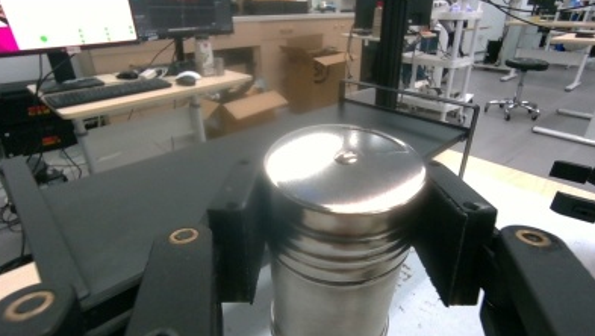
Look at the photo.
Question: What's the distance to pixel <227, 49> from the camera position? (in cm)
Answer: 258.8

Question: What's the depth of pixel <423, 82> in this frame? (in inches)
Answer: 116.4

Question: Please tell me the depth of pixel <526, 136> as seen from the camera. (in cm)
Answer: 248.3

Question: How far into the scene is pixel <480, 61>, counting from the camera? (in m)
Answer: 4.900

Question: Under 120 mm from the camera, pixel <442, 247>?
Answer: yes

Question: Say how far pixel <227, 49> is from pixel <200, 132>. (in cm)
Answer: 102.2

